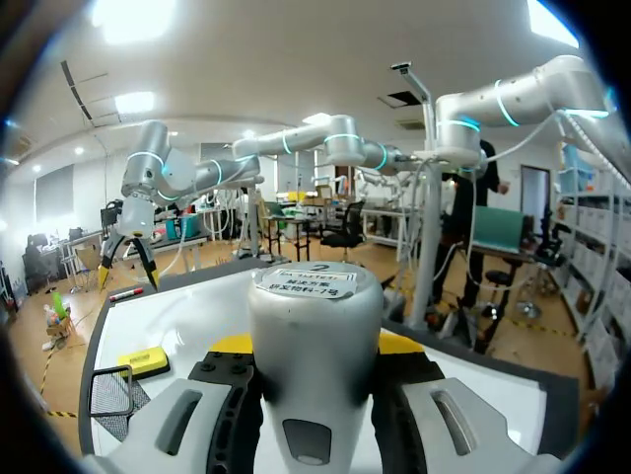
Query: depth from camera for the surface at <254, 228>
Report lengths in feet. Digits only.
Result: 7.6
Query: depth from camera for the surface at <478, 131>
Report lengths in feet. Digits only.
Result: 1.2
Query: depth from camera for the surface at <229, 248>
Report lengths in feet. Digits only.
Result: 12.1
